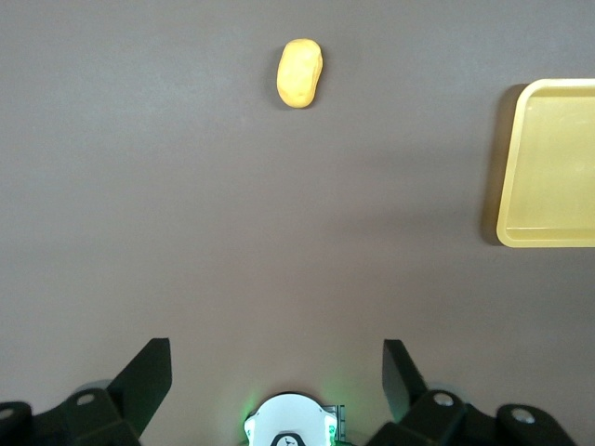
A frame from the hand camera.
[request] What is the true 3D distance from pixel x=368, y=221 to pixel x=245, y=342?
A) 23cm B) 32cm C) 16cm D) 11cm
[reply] B
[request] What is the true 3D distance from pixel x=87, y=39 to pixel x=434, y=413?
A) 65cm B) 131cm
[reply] A
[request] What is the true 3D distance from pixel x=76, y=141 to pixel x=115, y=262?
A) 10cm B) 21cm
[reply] B
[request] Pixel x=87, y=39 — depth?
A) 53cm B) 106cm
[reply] A
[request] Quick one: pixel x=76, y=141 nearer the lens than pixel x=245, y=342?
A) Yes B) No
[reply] A
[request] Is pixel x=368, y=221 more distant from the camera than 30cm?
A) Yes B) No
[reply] A
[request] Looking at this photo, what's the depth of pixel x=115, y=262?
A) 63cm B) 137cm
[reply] A
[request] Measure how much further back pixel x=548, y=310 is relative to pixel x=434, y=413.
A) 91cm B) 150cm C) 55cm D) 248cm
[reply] C
